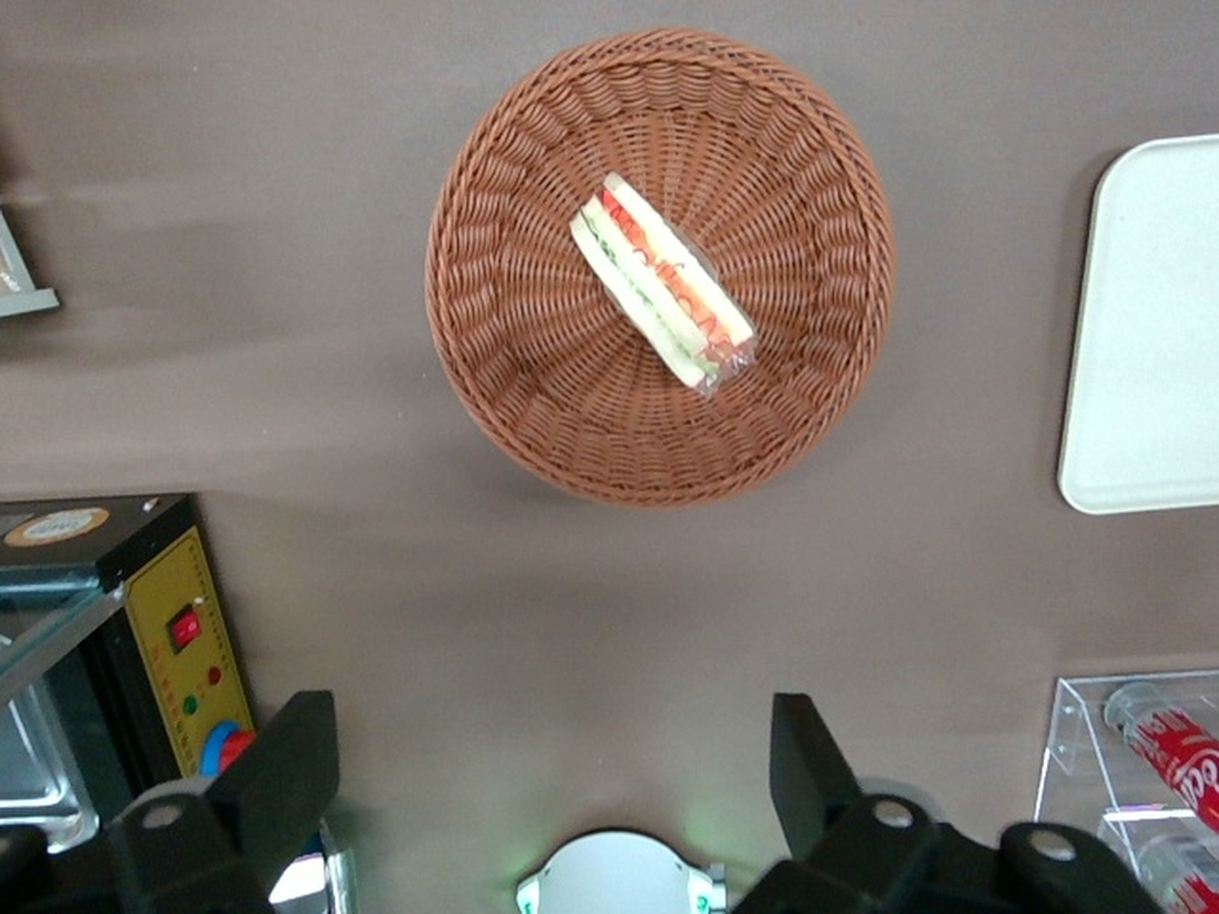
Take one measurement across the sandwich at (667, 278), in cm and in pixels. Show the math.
Real size ≈ 5.2 cm
Opposite edges: (625, 313), (696, 255)
Size in the image = √((696 - 625)² + (313 - 255)²) = 92 px
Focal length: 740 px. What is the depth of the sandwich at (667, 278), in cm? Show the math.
Depth = focal length × real size / size in the image = 740 × 5.2 / 92 = 41.8 cm
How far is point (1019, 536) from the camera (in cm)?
58.5
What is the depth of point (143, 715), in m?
0.50
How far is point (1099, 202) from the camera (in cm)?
48.8
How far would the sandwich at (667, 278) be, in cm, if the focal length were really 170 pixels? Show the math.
Depth = focal length × real size / size in the image = 170 × 5.2 / 92 = 9.6 cm
